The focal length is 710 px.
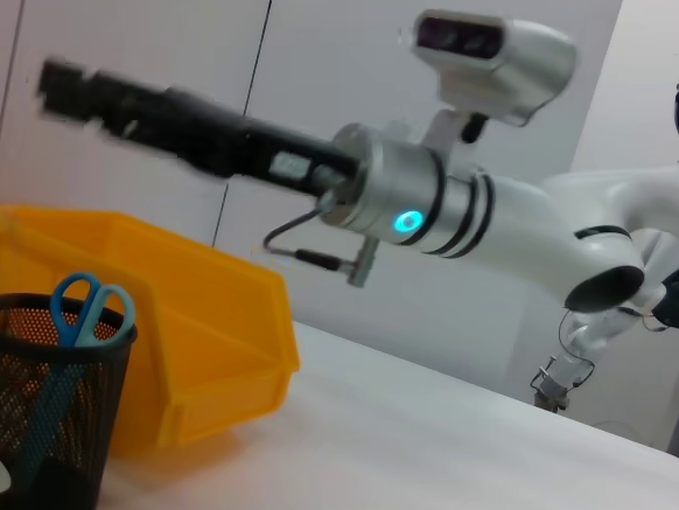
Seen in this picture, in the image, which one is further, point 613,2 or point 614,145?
point 614,145

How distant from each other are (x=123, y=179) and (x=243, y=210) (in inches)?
8.92

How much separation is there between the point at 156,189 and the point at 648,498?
0.543 m

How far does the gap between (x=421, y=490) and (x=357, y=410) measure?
0.130 m

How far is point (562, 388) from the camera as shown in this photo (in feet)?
6.604

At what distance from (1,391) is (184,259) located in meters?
0.249

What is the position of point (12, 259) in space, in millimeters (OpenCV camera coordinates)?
(-218, 3, 471)

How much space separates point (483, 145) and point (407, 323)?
23.0 centimetres

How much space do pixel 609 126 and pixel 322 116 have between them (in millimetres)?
1751

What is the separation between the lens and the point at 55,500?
0.345m

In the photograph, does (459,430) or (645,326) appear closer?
(459,430)

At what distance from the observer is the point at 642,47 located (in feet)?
7.557

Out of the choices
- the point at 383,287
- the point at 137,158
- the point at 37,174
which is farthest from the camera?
the point at 383,287

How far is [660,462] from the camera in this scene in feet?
2.364

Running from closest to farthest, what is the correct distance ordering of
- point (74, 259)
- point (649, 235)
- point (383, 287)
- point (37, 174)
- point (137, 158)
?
point (74, 259) → point (37, 174) → point (137, 158) → point (383, 287) → point (649, 235)

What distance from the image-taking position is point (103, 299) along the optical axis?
1.214ft

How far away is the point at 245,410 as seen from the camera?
0.468m

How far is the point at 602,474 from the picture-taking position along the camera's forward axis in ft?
2.112

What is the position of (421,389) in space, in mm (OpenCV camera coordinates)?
(85, 140, 742)

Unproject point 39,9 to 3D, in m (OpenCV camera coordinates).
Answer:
(-0.216, -0.176, 0.509)

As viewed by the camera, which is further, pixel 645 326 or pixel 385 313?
pixel 645 326

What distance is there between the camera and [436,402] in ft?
2.338

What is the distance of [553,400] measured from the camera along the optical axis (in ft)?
6.625
